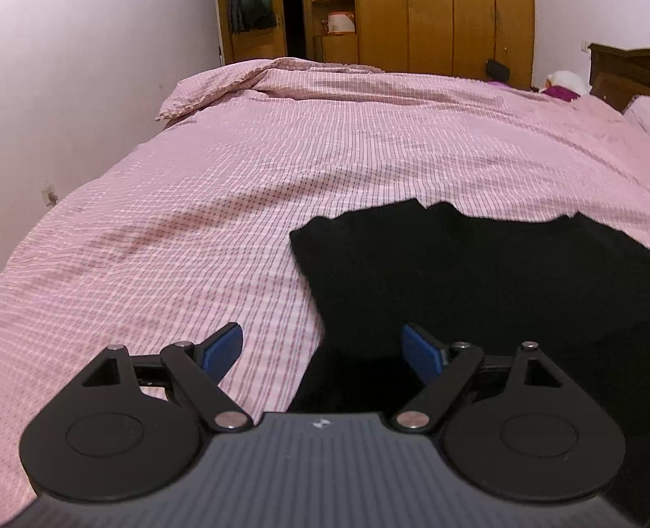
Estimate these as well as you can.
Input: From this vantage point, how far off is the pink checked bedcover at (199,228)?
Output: About 0.327 m
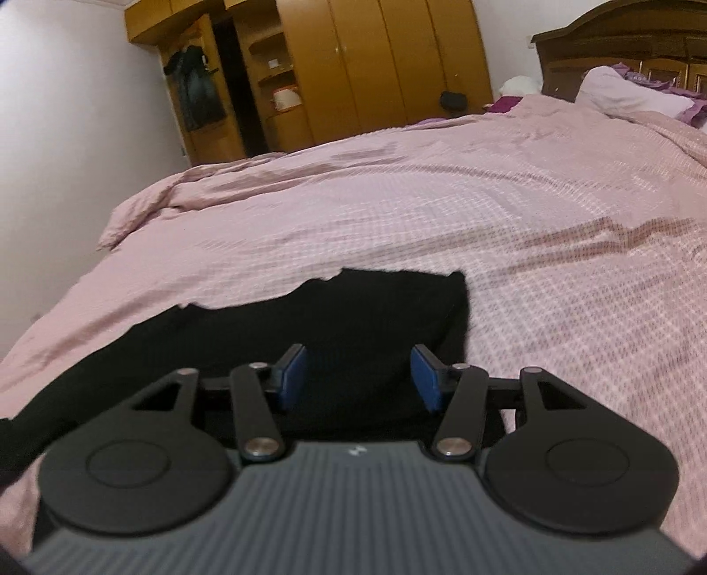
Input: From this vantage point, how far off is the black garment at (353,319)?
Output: About 0.322 m
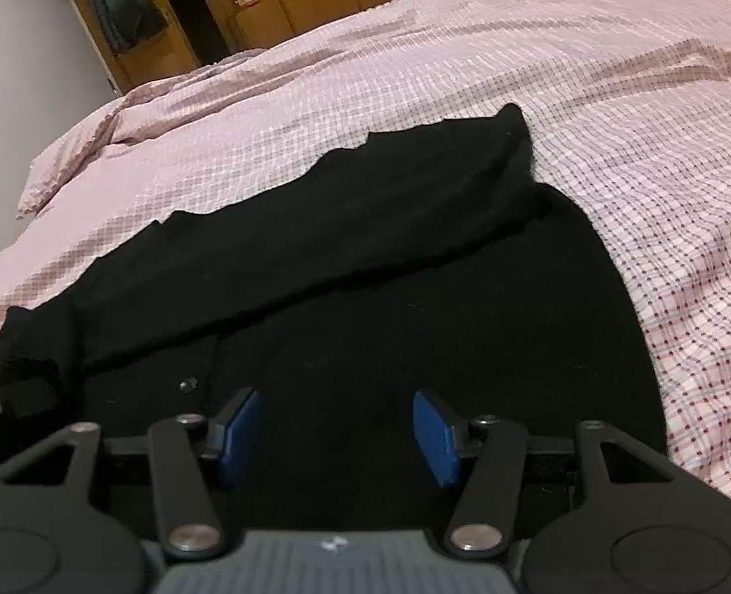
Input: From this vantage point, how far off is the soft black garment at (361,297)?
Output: About 0.266 m
